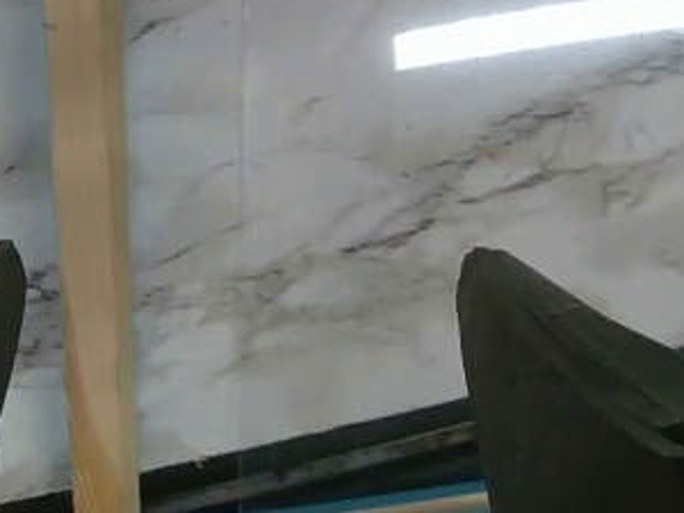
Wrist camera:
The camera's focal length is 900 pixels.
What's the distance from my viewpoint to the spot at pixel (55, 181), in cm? ~22.8 cm.
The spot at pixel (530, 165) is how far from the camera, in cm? ~28.6 cm.
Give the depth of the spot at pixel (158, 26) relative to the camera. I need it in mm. ~231 mm.
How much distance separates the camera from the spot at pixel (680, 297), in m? ~0.330 m.
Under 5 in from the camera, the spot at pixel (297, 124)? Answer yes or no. No.
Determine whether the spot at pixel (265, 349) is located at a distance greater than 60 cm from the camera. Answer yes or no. No.
